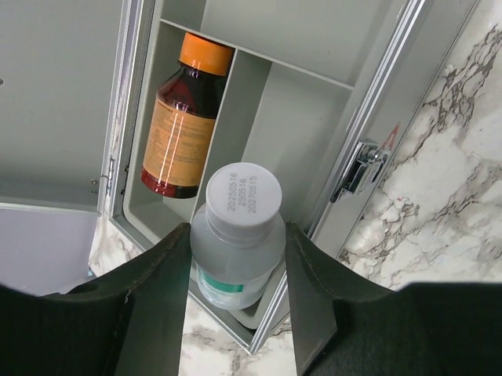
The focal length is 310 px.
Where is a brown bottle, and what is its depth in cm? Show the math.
Location: (189, 98)
Edge pixels: (163, 195), (203, 39)
Size in pixels = sqrt((203 - 163)^2 + (195 - 39)^2) = 161 px
Physical size: about 9.8 cm
Depth = focal length * physical size / size in pixels = 310 * 9.8 / 161 = 18.9 cm
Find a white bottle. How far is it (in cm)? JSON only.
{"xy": [238, 233], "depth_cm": 11.6}
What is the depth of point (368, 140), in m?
0.13
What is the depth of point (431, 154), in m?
0.21
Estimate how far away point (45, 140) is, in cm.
24.1
